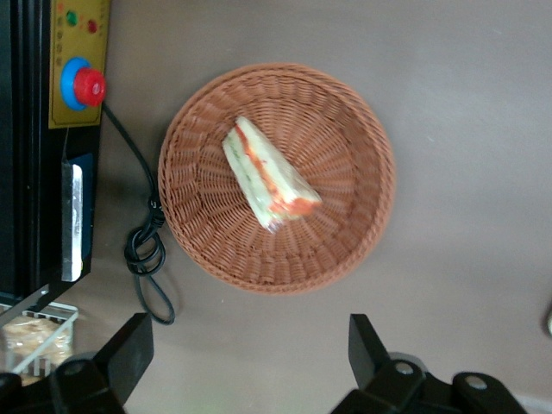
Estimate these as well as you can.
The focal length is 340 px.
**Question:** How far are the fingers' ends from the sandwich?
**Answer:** Distance from the claw tips to the sandwich is estimated at 8.2 inches.

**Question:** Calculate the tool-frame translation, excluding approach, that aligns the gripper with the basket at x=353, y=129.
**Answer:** To line the gripper up with the basket at x=353, y=129 in its own frame, it should move 4.2 inches to the right and 4.3 inches up.

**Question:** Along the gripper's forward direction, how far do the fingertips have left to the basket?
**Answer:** The approach-axis offset between the TCP and the basket is 10.6 inches.

